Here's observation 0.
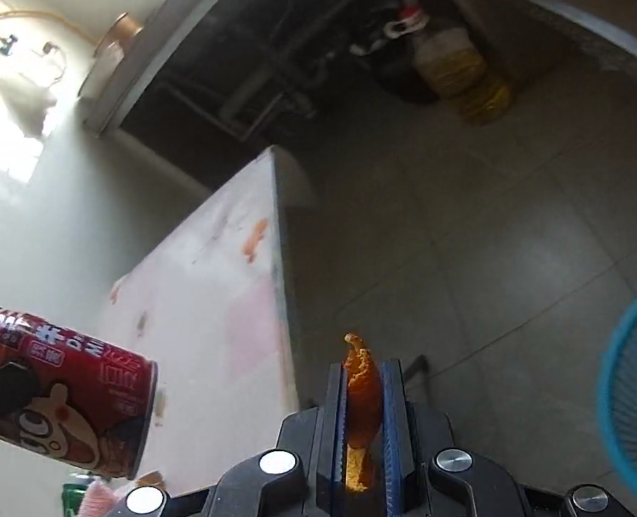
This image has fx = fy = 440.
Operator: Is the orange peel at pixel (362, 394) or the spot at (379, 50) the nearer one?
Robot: orange peel at pixel (362, 394)
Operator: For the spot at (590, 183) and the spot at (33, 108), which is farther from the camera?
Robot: spot at (33, 108)
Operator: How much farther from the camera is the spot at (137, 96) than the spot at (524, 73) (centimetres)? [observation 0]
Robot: 23.8
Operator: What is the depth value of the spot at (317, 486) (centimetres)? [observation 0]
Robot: 7.7
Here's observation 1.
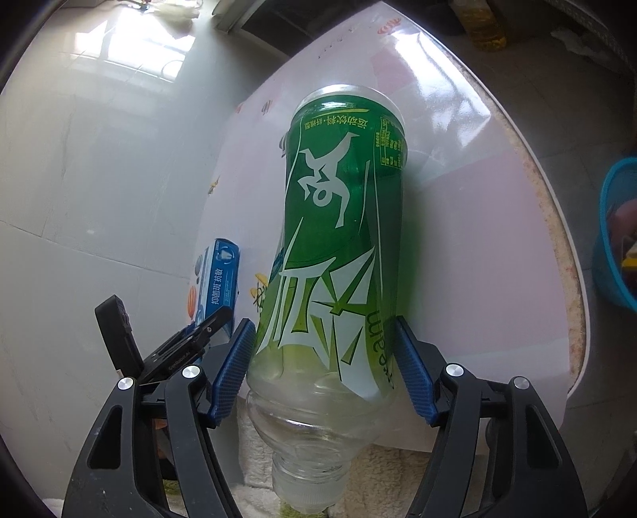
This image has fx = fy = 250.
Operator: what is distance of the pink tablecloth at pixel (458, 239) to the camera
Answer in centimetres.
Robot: 11.9
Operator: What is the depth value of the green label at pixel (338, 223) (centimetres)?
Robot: 10.0
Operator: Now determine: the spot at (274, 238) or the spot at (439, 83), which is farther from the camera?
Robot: spot at (274, 238)
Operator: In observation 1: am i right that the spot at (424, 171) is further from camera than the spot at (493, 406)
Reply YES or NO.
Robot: YES
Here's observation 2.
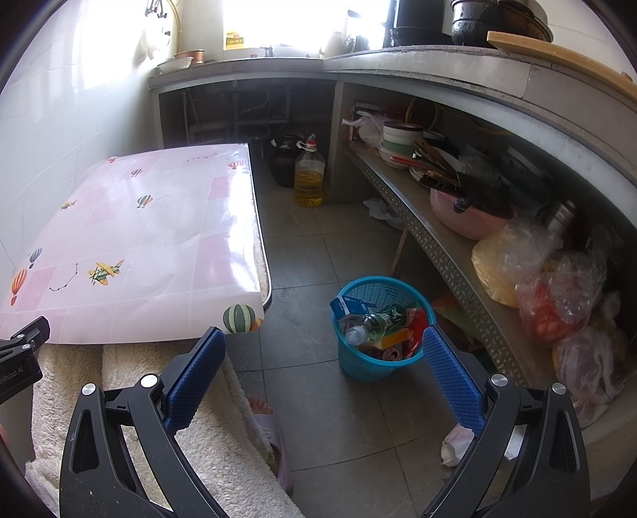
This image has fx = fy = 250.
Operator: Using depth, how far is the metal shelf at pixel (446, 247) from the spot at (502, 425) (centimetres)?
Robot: 50.4
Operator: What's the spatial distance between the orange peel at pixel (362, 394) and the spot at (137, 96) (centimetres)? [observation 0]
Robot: 127.7
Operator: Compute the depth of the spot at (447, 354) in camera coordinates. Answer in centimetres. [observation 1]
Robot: 11.0
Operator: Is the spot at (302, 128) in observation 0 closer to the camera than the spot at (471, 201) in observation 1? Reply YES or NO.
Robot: NO
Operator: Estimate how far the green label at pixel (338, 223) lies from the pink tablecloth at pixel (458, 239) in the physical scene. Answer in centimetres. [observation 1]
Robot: 6.9
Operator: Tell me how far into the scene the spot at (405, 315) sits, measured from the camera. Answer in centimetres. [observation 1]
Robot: 13.5
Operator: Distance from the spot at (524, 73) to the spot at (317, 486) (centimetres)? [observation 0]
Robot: 108.7
